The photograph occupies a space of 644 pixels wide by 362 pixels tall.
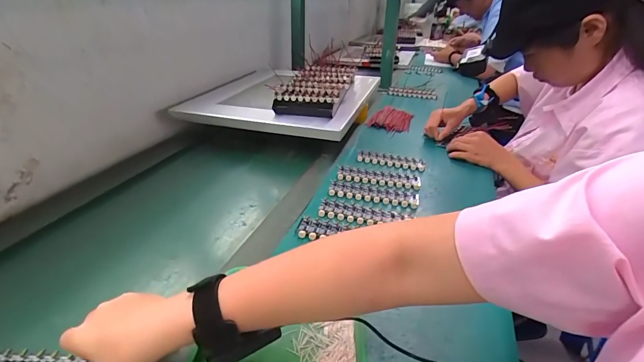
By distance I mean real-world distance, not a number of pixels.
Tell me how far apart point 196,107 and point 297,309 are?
0.699 meters

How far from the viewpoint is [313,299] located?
0.273m

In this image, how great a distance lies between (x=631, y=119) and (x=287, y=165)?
608 mm

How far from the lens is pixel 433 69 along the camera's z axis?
4.952 feet

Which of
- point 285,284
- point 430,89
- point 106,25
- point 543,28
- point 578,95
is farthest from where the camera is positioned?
point 430,89

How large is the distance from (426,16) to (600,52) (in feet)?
5.755

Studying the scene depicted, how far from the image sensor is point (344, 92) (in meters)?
0.860

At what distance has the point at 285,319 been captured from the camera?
0.285m

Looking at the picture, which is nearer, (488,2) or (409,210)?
(409,210)

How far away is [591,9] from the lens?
507 millimetres

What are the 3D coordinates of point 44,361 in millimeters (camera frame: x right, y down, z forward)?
(-275, 179, 343)

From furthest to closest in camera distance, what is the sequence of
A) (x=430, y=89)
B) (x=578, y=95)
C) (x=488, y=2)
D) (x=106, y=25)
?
1. (x=488, y=2)
2. (x=430, y=89)
3. (x=106, y=25)
4. (x=578, y=95)

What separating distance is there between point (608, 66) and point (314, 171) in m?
0.520

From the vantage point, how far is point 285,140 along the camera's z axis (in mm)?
766

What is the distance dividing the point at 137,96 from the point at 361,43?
5.642 feet

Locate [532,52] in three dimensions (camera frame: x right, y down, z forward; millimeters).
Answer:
(341, -207, 560)

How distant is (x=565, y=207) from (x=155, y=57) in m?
1.420

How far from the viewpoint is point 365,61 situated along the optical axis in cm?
156.7

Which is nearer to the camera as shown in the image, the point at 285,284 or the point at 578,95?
the point at 285,284

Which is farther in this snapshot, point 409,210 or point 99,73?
point 99,73

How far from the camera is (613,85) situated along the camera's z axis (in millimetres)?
552

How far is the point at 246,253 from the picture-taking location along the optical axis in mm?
516

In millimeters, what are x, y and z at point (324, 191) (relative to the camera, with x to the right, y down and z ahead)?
(4, 19, 627)
